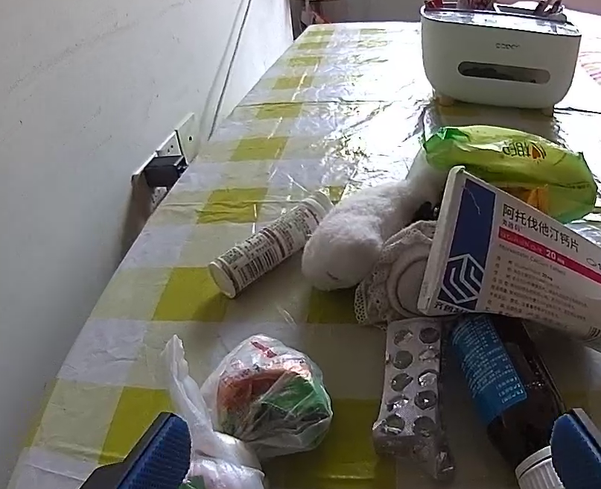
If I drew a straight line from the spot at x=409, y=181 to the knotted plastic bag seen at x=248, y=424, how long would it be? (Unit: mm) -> approximately 189 millimetres
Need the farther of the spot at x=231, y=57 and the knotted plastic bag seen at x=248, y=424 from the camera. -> the spot at x=231, y=57
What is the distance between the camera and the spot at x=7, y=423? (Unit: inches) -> approximately 17.3 inches
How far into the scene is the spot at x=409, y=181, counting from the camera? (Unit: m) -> approximately 0.301 metres
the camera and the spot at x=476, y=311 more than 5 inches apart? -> yes
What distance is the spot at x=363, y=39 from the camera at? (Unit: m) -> approximately 0.857 metres
